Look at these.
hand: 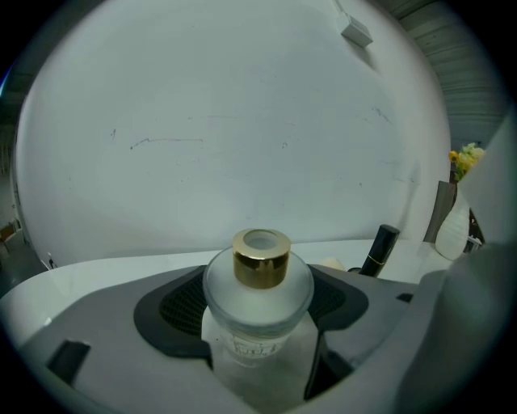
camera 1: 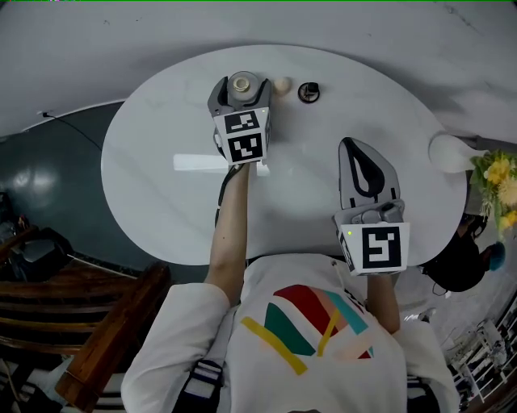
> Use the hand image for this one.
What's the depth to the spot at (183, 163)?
6.0 in
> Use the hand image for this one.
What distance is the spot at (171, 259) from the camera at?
7.0 in
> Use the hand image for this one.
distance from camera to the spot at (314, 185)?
7.8 in
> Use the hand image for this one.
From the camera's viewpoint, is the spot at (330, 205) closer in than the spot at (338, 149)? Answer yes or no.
no
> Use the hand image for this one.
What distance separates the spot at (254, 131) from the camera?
6.2 in
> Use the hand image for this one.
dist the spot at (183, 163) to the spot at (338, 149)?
10.1 in
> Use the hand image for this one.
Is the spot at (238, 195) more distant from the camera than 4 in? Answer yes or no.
yes
